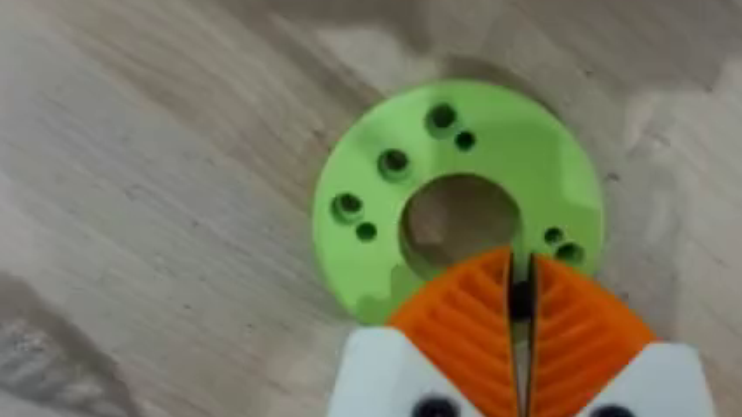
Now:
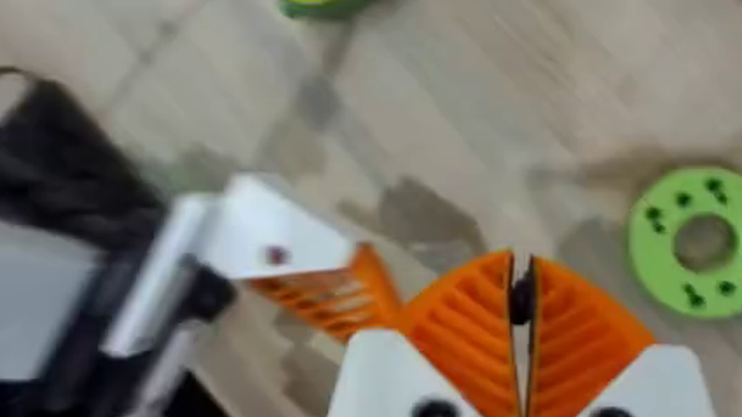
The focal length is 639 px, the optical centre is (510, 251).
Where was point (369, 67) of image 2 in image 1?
out of view
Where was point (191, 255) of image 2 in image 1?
out of view
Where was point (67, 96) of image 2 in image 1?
out of view
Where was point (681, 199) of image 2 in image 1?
[398, 155]
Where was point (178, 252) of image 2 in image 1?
out of view
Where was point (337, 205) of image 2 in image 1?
out of view
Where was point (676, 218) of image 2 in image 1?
[394, 198]
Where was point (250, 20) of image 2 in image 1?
out of view
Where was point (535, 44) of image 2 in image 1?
out of view
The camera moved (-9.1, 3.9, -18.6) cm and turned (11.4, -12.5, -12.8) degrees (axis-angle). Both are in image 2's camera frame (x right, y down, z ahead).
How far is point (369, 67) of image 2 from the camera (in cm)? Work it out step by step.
Same point in image 1: out of view, so can't triangulate
Estimated depth ≈ 41.2 cm
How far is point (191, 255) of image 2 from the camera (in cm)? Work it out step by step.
Same point in image 1: out of view, so can't triangulate
Estimated depth ≈ 24.6 cm
